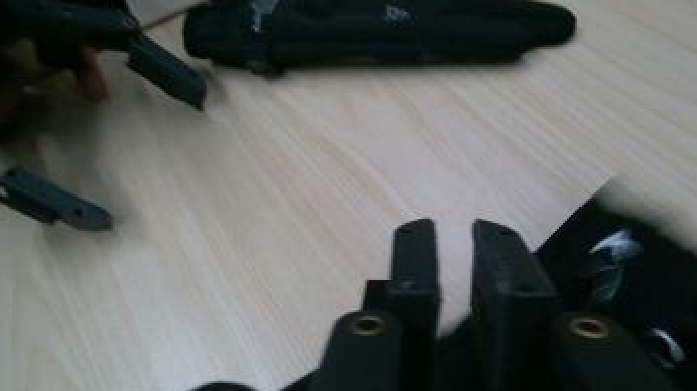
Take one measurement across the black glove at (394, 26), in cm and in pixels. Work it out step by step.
Real size: about 21.7 cm
Edges: (185, 26), (574, 26)
Size in pixels = 574 - 185 = 389 px
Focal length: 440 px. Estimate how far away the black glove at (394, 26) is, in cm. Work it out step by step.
Depth = focal length * real size / size in pixels = 440 * 21.7 / 389 = 24.5 cm
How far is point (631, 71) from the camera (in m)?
0.23
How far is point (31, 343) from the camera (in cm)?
18.6
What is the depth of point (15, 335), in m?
0.19
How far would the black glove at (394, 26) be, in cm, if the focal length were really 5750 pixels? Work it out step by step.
Depth = focal length * real size / size in pixels = 5750 * 21.7 / 389 = 320.8 cm
